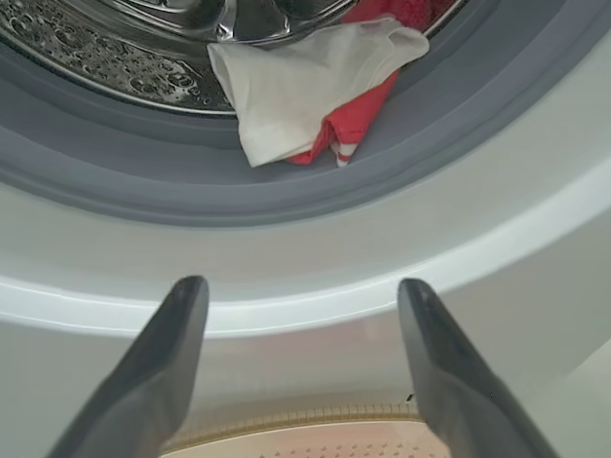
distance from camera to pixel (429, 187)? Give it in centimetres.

About 25.4 cm.

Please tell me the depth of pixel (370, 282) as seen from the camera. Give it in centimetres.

About 28.7 cm.

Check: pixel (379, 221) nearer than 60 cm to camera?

Yep.

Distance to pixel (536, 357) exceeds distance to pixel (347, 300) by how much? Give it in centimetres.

About 7.1 cm.

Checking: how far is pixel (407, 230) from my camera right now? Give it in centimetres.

About 27.5 cm.

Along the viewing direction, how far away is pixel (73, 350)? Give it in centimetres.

About 27.3 cm.

